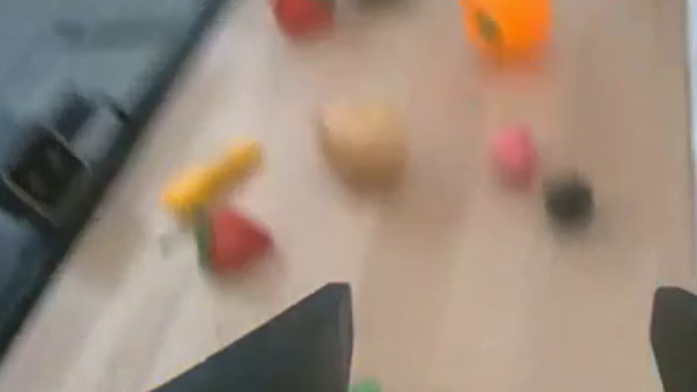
Depth of point (307, 99) from the viewer? Answer: ~411 millimetres
Estimate the camera's range to point (324, 144). Answer: ~331 millimetres
Of point (523, 262) and point (362, 69), which sits deeper in the scene? Answer: Point (362, 69)
Quick one: point (415, 336) or point (209, 385), which is farther out from the camera? Answer: Point (415, 336)
